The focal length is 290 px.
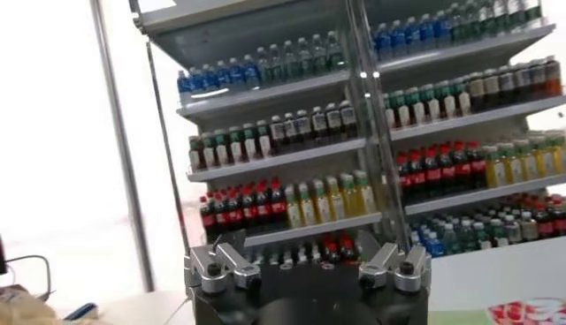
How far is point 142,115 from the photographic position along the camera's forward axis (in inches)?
85.32

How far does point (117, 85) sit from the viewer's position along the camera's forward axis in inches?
85.45

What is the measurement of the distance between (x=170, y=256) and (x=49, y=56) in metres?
1.749

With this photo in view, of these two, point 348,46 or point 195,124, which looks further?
point 195,124

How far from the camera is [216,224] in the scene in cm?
144.6

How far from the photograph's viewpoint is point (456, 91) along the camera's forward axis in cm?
140.1

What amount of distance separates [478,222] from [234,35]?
1.508m

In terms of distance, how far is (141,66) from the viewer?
215.9 centimetres

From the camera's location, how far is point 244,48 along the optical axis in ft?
5.411

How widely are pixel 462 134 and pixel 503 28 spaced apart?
1.825ft

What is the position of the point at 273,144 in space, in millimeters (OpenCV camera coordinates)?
(-48, -115, 1470)

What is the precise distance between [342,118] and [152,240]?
1.679m

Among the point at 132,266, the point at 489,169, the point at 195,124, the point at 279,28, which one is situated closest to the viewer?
the point at 489,169

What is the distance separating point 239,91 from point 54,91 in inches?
64.92

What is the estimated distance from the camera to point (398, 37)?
145.0cm

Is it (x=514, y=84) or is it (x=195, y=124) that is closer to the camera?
(x=514, y=84)

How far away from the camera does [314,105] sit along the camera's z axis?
67.06 inches

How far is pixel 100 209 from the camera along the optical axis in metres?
2.167

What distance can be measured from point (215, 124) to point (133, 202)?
937 millimetres

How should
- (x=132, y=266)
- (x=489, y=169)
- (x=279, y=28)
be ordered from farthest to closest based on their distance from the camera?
(x=132, y=266), (x=279, y=28), (x=489, y=169)

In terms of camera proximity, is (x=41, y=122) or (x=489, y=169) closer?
(x=489, y=169)

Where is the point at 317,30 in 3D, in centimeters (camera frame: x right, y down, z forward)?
(18.0, -72.9, 155.0)

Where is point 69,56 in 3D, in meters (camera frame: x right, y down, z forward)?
(-1.601, -0.825, 2.161)
